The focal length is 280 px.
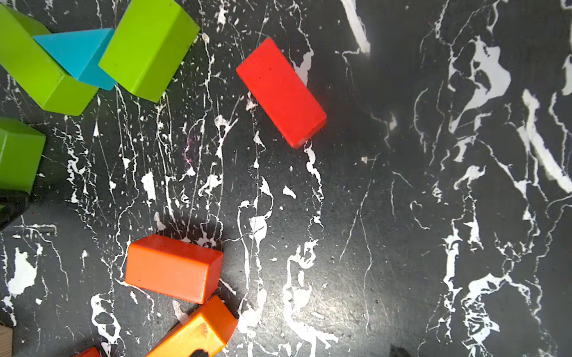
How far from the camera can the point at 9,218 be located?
0.206 meters

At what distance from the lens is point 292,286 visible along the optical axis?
21.2 centimetres

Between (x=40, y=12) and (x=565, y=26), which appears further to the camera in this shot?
(x=40, y=12)

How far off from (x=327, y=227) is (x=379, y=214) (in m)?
0.040

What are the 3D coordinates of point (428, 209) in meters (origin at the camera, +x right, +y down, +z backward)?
(0.104, 0.021, -0.194)

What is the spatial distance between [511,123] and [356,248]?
0.437 ft

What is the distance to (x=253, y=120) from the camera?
0.694 ft

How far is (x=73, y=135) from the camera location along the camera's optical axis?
23.5 centimetres

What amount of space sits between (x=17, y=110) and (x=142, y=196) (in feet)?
0.394

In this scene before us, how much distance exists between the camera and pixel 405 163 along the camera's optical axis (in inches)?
7.68

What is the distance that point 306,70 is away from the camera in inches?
8.01

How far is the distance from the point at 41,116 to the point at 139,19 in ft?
0.408

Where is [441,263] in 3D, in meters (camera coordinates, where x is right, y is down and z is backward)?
(0.116, 0.059, -0.194)

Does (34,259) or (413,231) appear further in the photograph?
(34,259)

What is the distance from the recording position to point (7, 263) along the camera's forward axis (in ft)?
0.825

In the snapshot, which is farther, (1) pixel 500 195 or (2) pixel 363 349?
(2) pixel 363 349

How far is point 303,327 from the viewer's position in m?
0.213

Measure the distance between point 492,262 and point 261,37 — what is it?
22.7 centimetres

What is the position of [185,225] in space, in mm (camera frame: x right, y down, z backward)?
(-80, 36, -224)

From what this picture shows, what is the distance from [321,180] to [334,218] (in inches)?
1.13

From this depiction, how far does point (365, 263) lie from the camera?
0.203 metres
